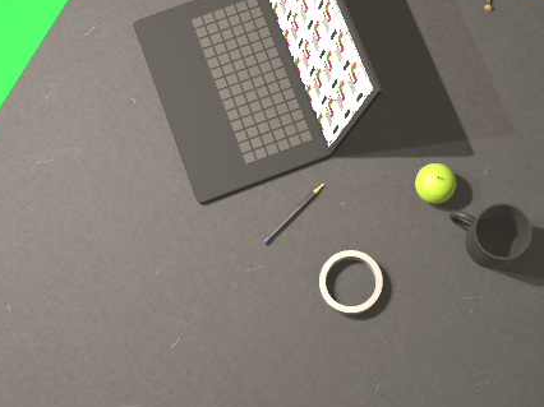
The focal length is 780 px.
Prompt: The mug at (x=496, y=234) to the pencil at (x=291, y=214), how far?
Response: 31.5 centimetres

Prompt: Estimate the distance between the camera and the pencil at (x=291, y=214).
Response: 120.4 centimetres

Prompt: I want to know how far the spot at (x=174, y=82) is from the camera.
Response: 127.3 centimetres

